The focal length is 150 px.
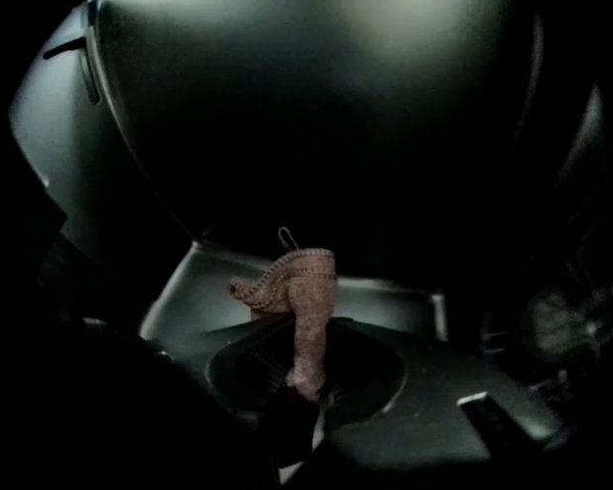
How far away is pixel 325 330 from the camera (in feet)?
0.308

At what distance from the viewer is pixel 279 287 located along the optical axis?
0.105 meters

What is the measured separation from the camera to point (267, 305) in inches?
4.09

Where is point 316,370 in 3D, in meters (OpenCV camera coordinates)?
(0.006, 0.087, 0.084)

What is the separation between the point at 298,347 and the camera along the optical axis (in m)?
0.091

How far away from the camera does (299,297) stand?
96 millimetres

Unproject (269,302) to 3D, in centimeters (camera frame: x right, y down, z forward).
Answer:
(-2.8, 4.2, 10.4)

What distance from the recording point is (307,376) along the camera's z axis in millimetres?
82

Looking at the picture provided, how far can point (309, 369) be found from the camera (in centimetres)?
8.4

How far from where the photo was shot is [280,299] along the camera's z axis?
0.340 ft
